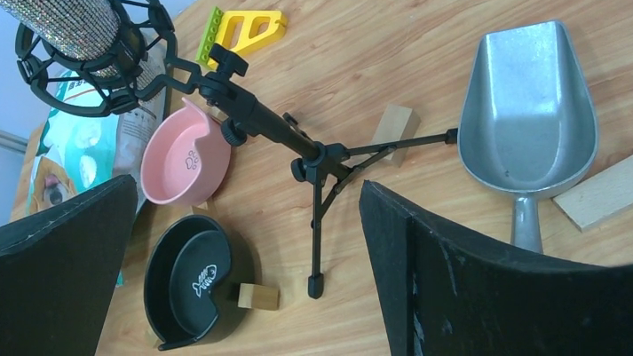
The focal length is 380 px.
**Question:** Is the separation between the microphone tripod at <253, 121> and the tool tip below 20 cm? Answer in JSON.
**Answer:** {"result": true}

